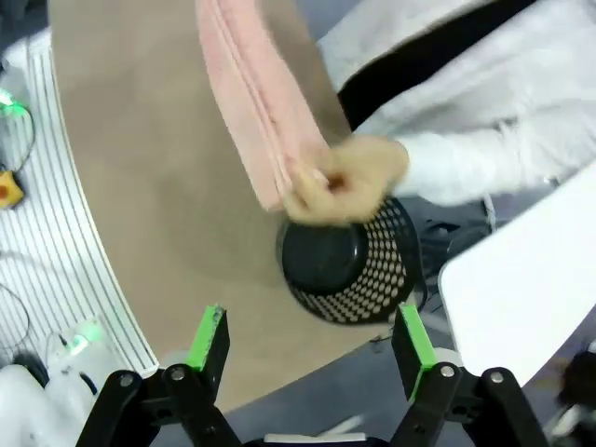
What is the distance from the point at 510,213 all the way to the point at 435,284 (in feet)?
2.79

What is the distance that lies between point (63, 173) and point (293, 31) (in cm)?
67.9

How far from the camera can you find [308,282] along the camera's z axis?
714 millimetres

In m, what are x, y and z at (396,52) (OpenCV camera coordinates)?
(0.176, -0.320, 0.535)

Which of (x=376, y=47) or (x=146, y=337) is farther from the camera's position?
(x=146, y=337)

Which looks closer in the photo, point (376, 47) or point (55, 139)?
point (376, 47)

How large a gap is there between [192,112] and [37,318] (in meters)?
0.68

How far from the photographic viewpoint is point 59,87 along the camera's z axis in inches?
22.82

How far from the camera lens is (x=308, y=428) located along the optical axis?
1.64 m

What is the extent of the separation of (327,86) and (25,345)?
1.05 metres

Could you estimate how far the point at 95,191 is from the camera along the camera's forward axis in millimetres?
611

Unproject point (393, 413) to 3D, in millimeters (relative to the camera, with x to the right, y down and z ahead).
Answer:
(571, 1113, 1767)

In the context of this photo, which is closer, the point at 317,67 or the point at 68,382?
the point at 68,382

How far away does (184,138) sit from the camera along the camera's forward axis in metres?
0.66

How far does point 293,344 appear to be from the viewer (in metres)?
0.71

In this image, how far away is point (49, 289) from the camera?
70.0 centimetres

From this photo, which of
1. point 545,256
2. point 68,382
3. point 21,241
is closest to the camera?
point 68,382

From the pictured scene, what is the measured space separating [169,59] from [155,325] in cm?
57.8

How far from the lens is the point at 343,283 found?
0.72m

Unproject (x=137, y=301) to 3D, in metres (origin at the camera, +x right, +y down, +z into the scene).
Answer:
(-0.335, 0.149, 0.633)

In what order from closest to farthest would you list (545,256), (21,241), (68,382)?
(68,382), (21,241), (545,256)

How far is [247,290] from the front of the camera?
0.69 meters

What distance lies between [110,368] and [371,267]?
669 millimetres
